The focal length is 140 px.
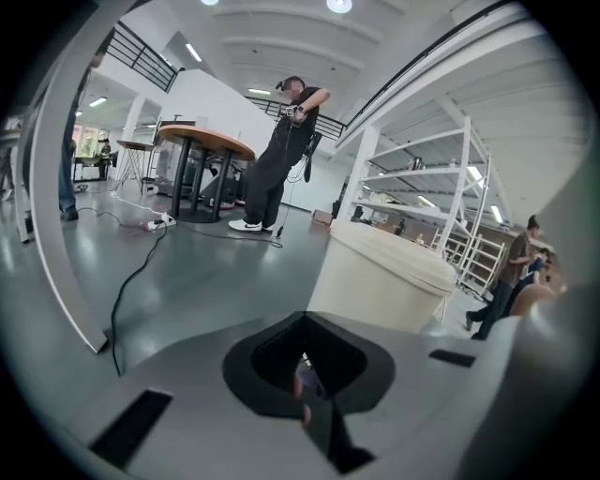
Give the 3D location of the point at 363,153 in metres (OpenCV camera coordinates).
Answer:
(1.229, -1.758, 2.430)

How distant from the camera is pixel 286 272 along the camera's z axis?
0.845 m

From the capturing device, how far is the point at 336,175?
18.609 feet

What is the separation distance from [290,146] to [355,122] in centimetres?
311.5

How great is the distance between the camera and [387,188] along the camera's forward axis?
2289mm

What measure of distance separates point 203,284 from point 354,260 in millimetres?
592

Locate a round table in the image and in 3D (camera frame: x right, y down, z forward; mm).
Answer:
(202, 144), at (-947, -926, 1038)

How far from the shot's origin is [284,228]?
1907mm

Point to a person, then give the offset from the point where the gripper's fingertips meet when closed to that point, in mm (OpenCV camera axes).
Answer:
(277, 158), offset (-207, -744, 971)

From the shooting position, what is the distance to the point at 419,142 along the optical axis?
116.3 centimetres

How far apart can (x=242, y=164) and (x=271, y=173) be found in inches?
68.57

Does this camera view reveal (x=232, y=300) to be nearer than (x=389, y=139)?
Yes

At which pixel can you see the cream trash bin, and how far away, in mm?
(379, 282), 210 mm

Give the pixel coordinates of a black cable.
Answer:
[134, 273]

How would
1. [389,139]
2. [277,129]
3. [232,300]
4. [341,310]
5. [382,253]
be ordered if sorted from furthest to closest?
[389,139]
[277,129]
[232,300]
[341,310]
[382,253]

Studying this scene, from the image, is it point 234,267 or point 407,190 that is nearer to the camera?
point 234,267

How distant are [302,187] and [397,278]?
5978 millimetres

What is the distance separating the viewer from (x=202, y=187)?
5.600ft

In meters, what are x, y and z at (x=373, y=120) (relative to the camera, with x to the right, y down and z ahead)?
(1.405, -2.364, 2.087)

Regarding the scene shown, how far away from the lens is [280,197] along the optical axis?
138.0cm

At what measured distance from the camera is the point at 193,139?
0.875 meters
